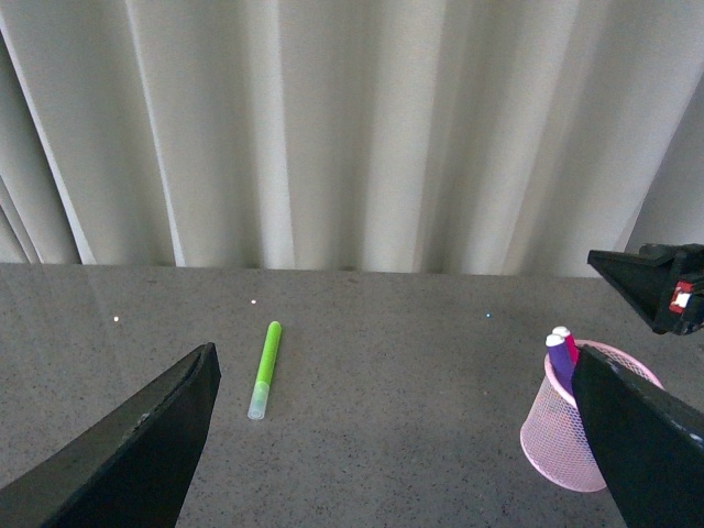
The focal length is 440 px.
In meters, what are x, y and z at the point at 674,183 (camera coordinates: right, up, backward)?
(0.458, 0.122, -0.617)

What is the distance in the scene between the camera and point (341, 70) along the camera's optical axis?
515 mm

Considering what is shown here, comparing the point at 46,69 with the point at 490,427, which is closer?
the point at 490,427

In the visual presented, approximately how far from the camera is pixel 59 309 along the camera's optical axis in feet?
1.793

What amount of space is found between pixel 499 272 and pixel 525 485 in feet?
1.149

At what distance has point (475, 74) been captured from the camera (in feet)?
1.761

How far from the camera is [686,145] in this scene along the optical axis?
588mm

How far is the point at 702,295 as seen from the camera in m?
0.271

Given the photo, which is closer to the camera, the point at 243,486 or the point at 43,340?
the point at 243,486

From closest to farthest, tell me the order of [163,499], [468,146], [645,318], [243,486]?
[163,499]
[645,318]
[243,486]
[468,146]

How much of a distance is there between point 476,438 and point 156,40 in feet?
1.733

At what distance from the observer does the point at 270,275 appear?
0.636 metres

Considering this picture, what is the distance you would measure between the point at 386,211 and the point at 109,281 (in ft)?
1.296

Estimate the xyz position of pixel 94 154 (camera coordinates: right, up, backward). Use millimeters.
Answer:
(-330, 147, -557)

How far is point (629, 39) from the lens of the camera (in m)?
0.504

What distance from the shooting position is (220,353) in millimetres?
494

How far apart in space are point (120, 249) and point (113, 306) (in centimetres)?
12.2

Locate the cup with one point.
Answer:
[562,430]
